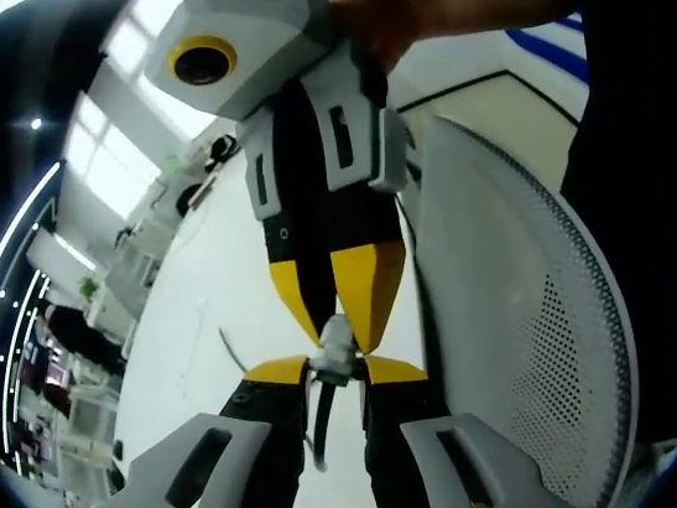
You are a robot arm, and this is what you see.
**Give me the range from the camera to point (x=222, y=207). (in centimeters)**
Roughly 99.4 cm

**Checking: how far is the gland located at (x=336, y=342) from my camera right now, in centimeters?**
Roughly 10.9 cm

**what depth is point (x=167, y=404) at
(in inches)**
Roughly 20.2 in

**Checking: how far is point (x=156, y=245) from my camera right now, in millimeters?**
Roughly 2715 mm

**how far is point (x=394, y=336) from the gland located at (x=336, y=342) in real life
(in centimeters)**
Roughly 26.2 cm

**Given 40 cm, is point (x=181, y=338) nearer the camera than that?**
No

